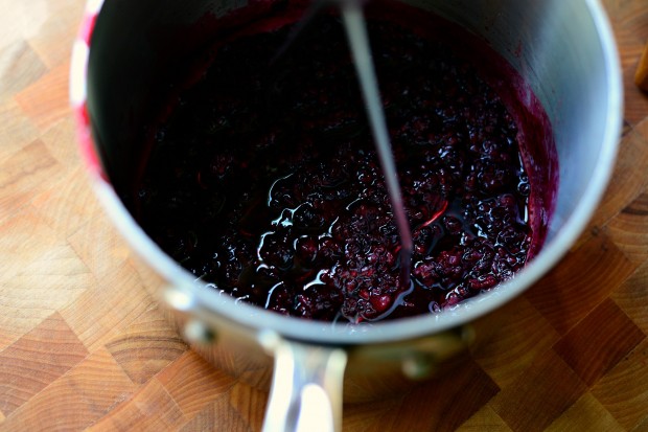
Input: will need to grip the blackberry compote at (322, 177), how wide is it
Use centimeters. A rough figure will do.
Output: It's about 15 centimeters across.
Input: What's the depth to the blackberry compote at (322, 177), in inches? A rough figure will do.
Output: Maybe 18 inches.
